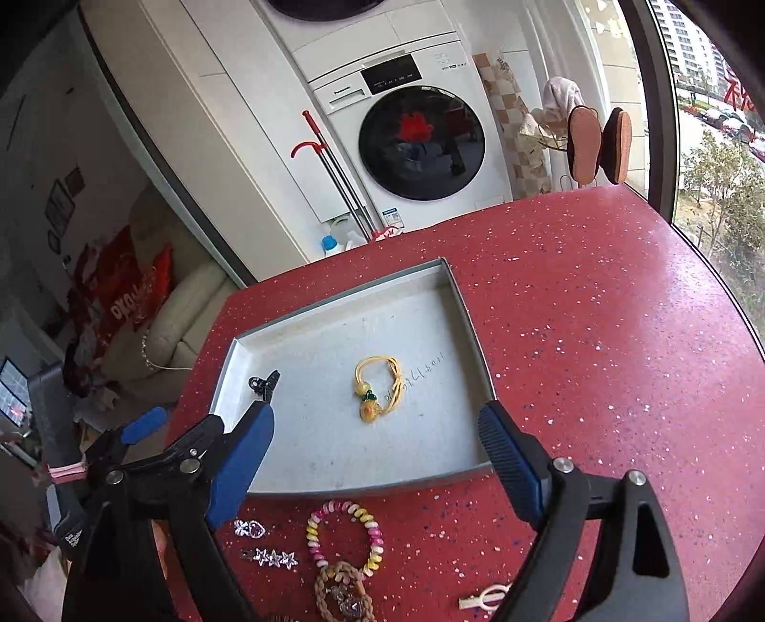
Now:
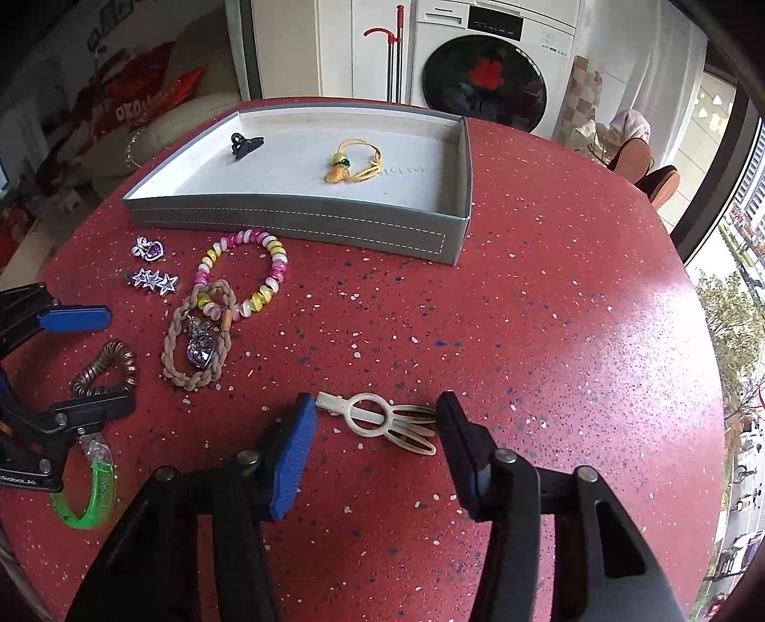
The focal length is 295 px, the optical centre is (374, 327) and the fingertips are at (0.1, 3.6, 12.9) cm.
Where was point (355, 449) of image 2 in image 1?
out of view
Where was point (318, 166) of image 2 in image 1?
[347, 396]
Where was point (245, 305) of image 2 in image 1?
[365, 570]
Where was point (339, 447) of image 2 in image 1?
out of view
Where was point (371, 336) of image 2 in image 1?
[466, 558]
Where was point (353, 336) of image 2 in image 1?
[453, 564]
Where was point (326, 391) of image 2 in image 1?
[460, 598]
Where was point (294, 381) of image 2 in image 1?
[427, 605]
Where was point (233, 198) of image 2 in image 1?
[301, 478]
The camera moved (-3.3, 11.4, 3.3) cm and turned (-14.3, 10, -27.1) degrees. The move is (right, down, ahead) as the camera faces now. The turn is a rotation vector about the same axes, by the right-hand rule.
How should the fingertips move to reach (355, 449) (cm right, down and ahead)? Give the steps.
Same point in image 1: out of view, so can't triangulate
Depth ≈ 11.9 cm
Right of the camera ≈ -0.8 cm
Down from the camera ≈ 5.3 cm
From the fingertips = (right, down, depth) - fingertips = (-0.8, 5.3, 11.9) - (0.1, 3.6, 12.9) = (-0.9, 1.7, -1.0) cm
Is that point where the fingertips would close? maybe
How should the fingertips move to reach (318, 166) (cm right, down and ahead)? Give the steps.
Same point in image 1: (347, 396)
Lens distortion: too large to triangulate
Depth ≈ 23.2 cm
Right of the camera ≈ -5.0 cm
Down from the camera ≈ -14.3 cm
From the fingertips = (right, down, depth) - fingertips = (-5.0, -14.3, 23.2) - (0.1, 3.6, 12.9) = (-5.1, -17.9, 10.3) cm
Is that point where the fingertips would close? no
